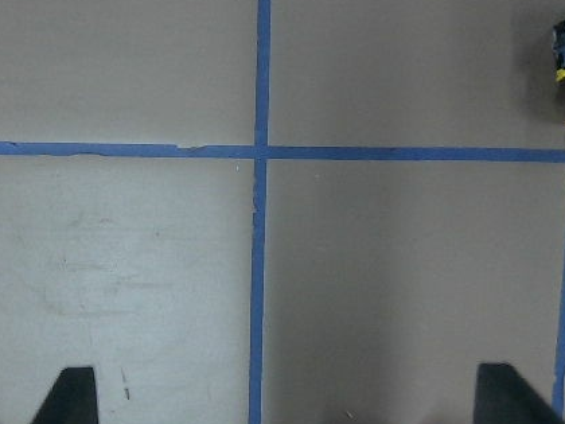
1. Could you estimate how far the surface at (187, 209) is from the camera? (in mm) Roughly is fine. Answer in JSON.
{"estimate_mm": 477}
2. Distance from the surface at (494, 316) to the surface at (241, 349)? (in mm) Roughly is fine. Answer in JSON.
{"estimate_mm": 198}
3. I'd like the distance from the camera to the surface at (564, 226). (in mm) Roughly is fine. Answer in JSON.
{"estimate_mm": 497}
